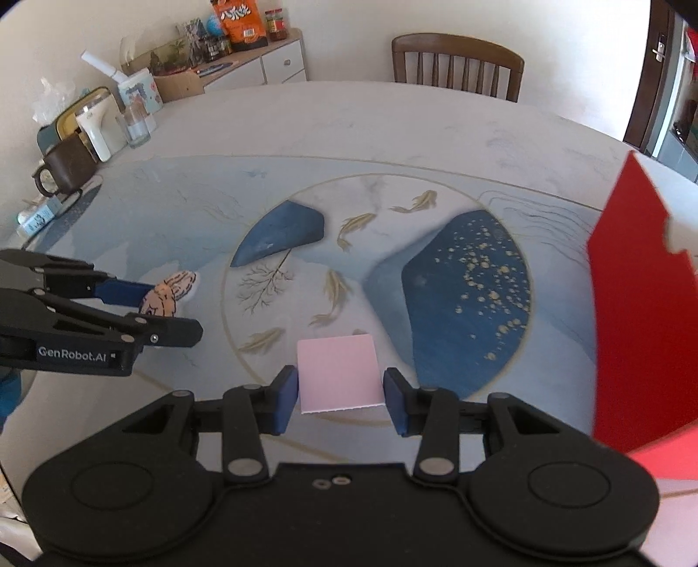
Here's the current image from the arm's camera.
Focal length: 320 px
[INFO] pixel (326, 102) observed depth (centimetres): 46.8
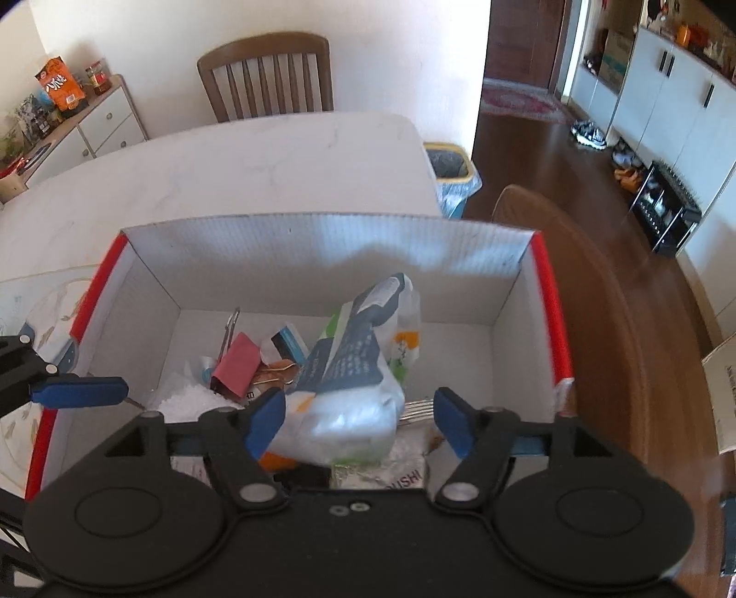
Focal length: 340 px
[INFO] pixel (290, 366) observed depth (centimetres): 23.3
